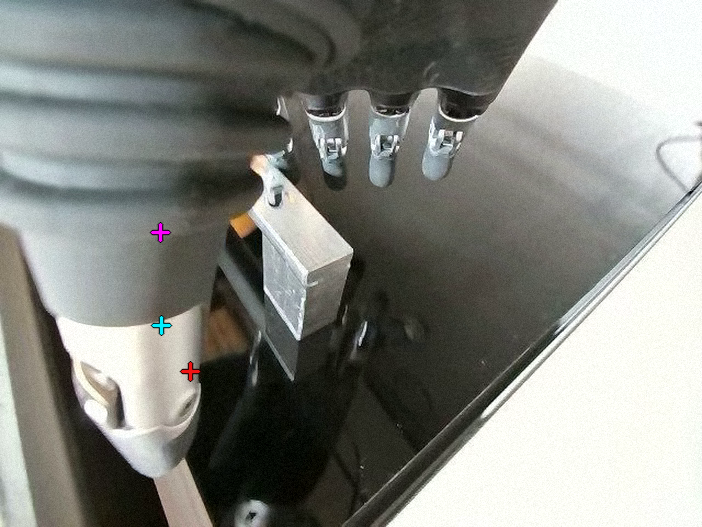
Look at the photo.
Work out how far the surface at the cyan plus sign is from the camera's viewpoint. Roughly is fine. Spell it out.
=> nine centimetres
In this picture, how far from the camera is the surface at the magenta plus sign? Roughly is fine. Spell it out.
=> six centimetres
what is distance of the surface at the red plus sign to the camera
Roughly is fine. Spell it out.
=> eleven centimetres
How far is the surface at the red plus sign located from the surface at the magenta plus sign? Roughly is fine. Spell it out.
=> six centimetres
